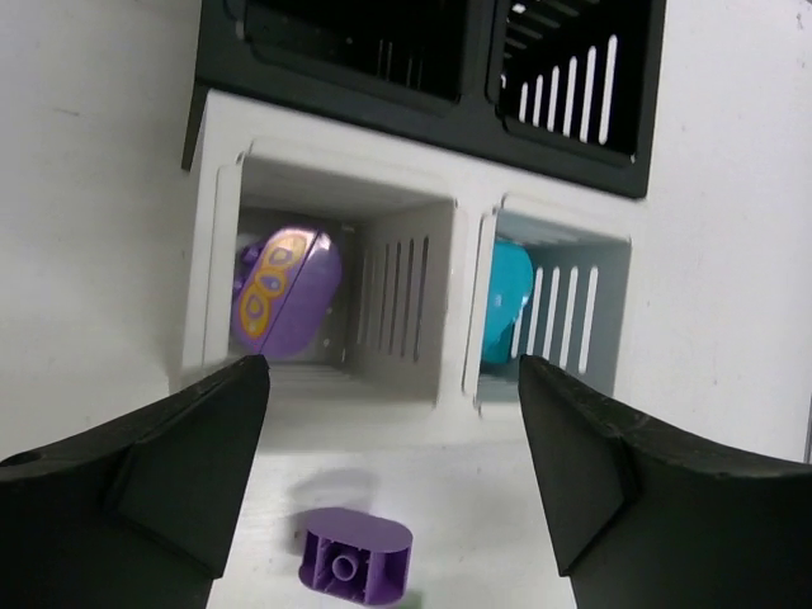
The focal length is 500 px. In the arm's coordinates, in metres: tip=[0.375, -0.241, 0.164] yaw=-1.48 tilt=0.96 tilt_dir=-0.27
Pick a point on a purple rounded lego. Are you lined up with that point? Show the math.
Purple rounded lego: at (286, 291)
Where the gripper would land if it went straight down: (308, 343)
Offset right in the picture ≈ -0.011 m
Offset up in the picture ≈ 0.024 m
Picture right, in the arm's axes = (cos(yaw), sin(yaw)) = (cos(-1.48), sin(-1.48)) = (0.091, -0.996)
Picture up, in the arm's axes = (-sin(yaw), cos(yaw)) = (0.996, 0.091)
Move = offset right · picture right + offset up · picture up = -0.011 · (0.091, -0.996) + 0.024 · (0.996, 0.091) = (0.023, 0.013) m
Goal = tip + move = (0.375, -0.241) + (0.023, 0.013) = (0.398, -0.228) m
Distance to move = √(0.023² + 0.013²) = 0.026 m
Lined up (within 0.02 m)? 0.026 ≥ 0.02, so no
